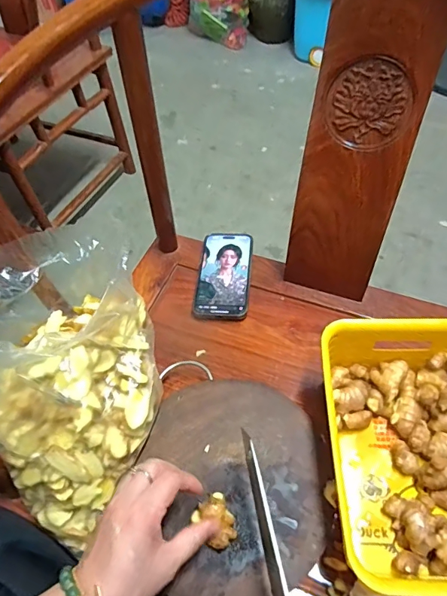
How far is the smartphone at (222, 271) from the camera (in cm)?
66.1
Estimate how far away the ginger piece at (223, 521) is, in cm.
41.6
